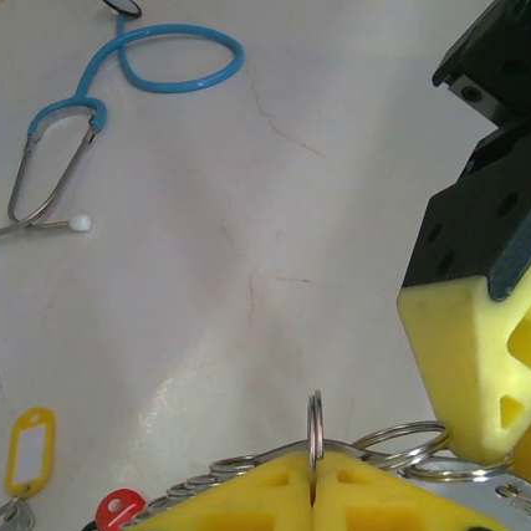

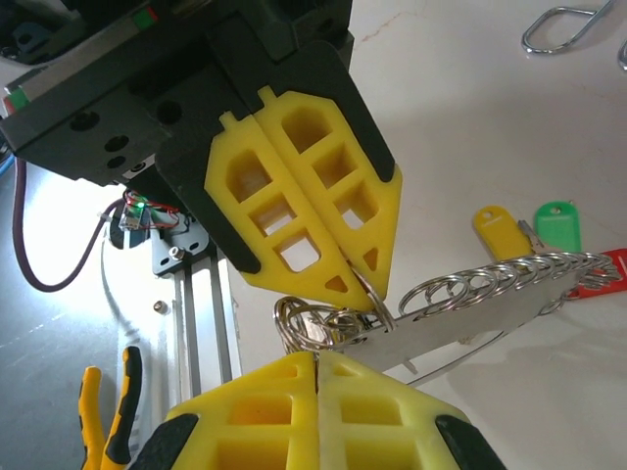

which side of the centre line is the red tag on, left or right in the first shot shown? left
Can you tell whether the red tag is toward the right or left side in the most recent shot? right
